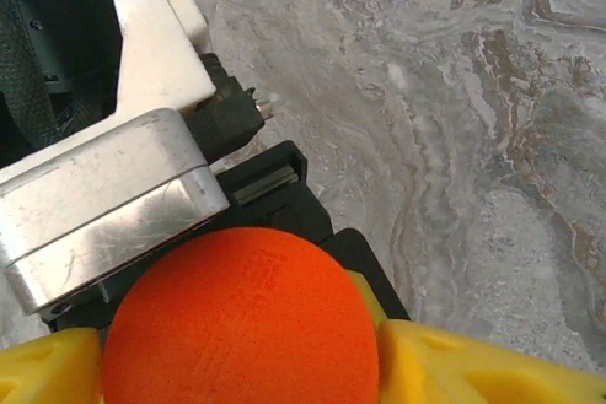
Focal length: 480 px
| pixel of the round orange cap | (242, 341) |
